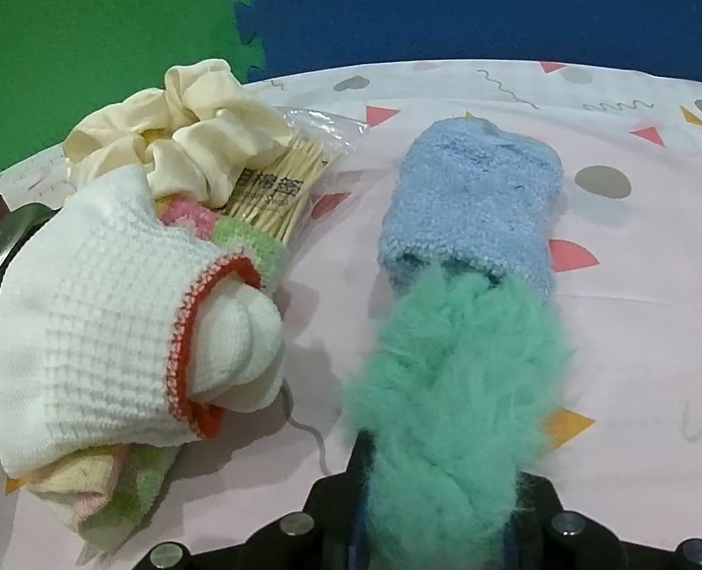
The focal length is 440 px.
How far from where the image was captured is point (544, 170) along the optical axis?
0.554 feet

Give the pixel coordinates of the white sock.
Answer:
(101, 324)

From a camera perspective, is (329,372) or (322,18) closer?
(329,372)

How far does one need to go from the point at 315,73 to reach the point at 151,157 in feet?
0.92

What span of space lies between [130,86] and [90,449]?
48.2 cm

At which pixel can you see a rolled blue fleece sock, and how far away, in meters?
(471, 201), 0.147 meters

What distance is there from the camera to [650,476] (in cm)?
9.6

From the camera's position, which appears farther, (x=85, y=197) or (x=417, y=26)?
(x=417, y=26)

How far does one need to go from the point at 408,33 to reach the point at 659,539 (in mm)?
409

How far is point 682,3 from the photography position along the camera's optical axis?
0.25 m

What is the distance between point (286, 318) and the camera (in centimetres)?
17.0

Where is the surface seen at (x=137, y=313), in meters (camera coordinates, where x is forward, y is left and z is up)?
(0.099, 0.053, -0.006)

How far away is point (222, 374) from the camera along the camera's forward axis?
0.347ft

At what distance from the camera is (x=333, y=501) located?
83 mm

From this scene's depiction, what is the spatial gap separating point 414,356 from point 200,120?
0.440 feet

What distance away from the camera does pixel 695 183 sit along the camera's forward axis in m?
0.19

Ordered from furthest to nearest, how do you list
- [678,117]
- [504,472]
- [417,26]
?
[417,26], [678,117], [504,472]

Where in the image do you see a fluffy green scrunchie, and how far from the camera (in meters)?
(455, 402), 0.098 meters

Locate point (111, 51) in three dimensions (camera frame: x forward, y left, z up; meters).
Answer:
(0.411, 0.295, 0.277)

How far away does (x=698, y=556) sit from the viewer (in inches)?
1.87
